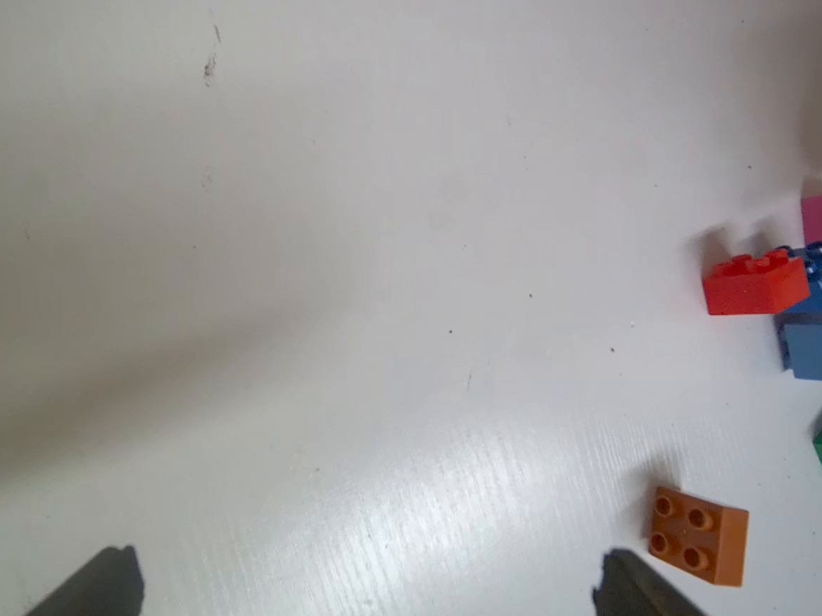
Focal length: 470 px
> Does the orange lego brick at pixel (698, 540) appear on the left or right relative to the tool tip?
right
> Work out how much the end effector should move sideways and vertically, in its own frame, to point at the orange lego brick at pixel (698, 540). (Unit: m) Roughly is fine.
right by 0.15, down by 0.10
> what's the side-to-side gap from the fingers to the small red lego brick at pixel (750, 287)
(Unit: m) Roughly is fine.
right by 0.19
